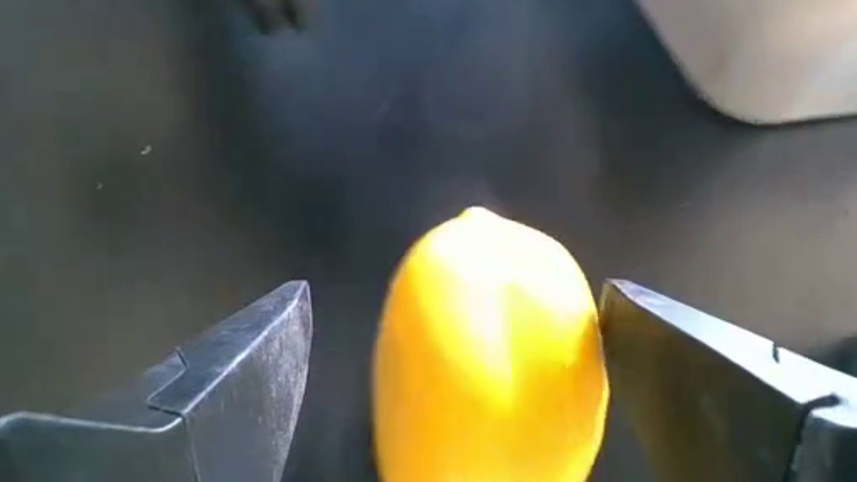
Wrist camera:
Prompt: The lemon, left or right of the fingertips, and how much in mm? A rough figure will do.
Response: 4 mm right

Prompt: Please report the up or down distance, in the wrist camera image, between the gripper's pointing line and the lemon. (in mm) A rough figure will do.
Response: 8 mm down

